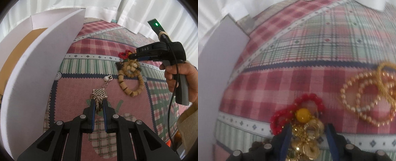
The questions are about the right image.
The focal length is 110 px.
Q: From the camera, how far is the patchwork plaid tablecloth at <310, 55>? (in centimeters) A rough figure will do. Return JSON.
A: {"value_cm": 17}
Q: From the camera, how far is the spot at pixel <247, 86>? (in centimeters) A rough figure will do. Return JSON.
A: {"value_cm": 19}
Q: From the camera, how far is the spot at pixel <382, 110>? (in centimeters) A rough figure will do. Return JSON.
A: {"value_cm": 10}
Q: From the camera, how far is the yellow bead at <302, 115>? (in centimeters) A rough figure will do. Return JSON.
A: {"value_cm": 12}
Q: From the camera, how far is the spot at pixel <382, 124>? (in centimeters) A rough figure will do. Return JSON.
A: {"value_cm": 9}
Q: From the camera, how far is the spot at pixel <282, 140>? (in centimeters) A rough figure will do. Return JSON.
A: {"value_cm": 8}
